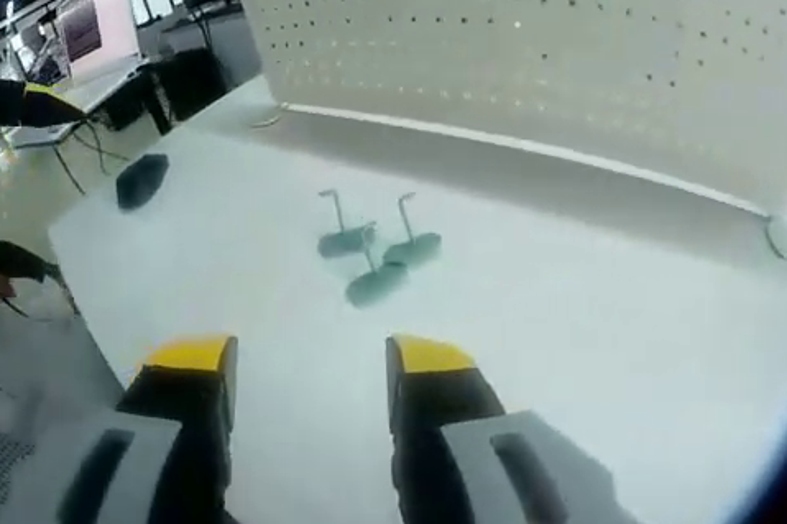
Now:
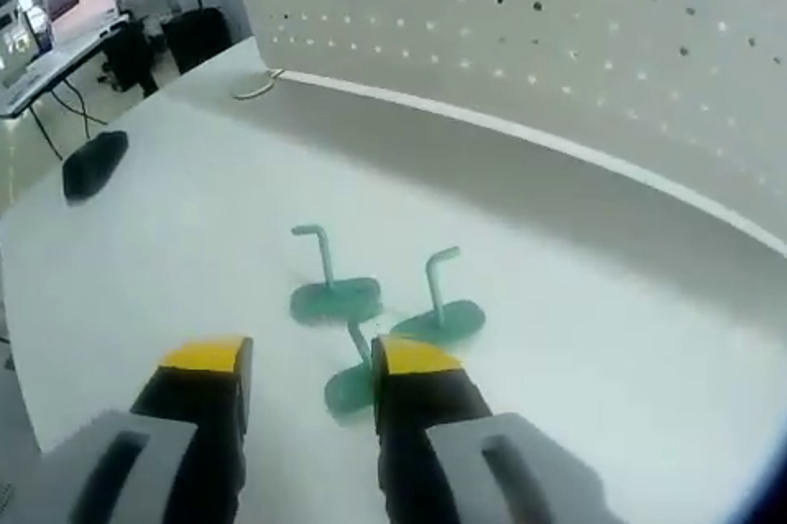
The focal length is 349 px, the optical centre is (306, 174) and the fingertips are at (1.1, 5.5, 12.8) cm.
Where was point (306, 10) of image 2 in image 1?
[312, 55]
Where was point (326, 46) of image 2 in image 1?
[331, 82]
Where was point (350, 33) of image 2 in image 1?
[348, 71]
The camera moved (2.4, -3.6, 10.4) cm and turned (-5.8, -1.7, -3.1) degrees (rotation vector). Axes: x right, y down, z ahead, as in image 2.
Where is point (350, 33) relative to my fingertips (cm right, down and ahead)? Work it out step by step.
Match in image 1: (348, 71)
Lens distortion: too large to triangulate
Estimated depth ≈ 28.0 cm
Right of the camera ≈ 3.8 cm
Down from the camera ≈ -12.1 cm
From the fingertips = (right, down, depth) − fingertips = (3.8, -12.1, 28.0) − (1.1, 5.5, 12.8) = (2.7, -17.6, 15.2) cm
Would closing now pinch that exact spot? no
